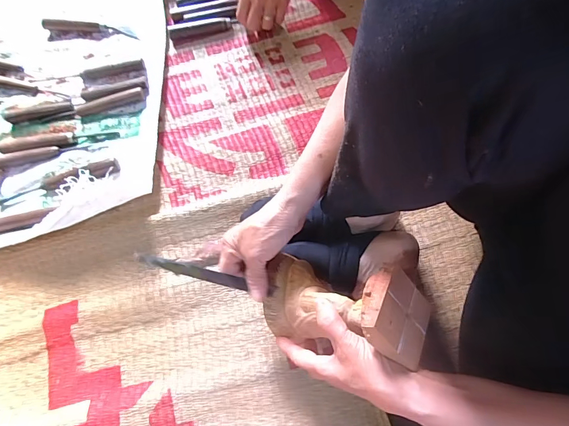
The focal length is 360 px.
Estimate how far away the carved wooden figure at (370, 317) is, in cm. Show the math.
Edge pixels: (269, 294), (428, 322)
True span across the view ≈ 17.0 cm
Span in pixels = √((428 - 269)² + (322 - 294)²) = 161 px
Depth = focal length · true span / span in pixels = 360 · 17.0 / 161 = 38.0 cm
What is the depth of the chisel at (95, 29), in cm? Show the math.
Edge pixels: (42, 27), (130, 29)
True span across the view ≈ 15.1 cm
Span in pixels = √((130 - 42)² + (29 - 27)²) = 88 px
Depth = focal length · true span / span in pixels = 360 · 15.1 / 88 = 61.8 cm
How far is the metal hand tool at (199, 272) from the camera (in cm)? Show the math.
Edge pixels: (136, 255), (246, 283)
True span across the view ≈ 12.6 cm
Span in pixels = √((246 - 136)² + (283 - 255)²) = 114 px
Depth = focal length · true span / span in pixels = 360 · 12.6 / 114 = 39.8 cm
